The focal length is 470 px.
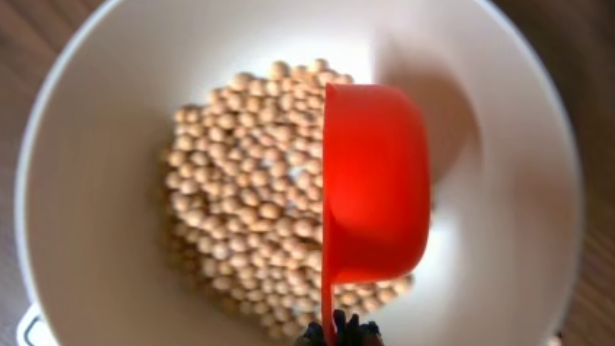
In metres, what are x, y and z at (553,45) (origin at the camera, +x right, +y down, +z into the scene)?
(0.124, -0.064, 0.235)

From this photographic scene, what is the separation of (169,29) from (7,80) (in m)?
0.143

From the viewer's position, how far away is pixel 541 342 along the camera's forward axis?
5.18 inches

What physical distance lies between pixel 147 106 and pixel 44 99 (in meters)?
0.041

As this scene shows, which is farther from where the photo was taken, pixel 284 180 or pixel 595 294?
pixel 595 294

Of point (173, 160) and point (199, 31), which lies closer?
point (199, 31)

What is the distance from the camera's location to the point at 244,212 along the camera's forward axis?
19.5 centimetres

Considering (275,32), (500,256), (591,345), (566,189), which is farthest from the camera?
(591,345)

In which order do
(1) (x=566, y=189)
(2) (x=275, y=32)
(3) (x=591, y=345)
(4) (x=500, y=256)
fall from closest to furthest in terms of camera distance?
(1) (x=566, y=189)
(4) (x=500, y=256)
(2) (x=275, y=32)
(3) (x=591, y=345)

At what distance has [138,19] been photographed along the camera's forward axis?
15.2 cm

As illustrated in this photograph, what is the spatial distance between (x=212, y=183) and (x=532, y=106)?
0.123m

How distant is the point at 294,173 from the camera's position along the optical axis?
0.199 metres

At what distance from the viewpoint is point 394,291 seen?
0.647 feet

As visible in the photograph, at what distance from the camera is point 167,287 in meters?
0.192

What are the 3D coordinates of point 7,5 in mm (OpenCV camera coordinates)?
(-156, -87, 256)

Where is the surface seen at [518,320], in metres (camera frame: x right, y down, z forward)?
(0.066, 0.046, 0.143)

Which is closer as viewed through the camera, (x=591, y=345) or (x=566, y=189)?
(x=566, y=189)

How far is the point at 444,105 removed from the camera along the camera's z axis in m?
0.177

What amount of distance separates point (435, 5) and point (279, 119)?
7.9cm

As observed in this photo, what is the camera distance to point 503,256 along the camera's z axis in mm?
160

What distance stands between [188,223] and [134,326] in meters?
0.045

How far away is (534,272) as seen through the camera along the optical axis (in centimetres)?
14.4

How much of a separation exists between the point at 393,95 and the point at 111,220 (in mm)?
112
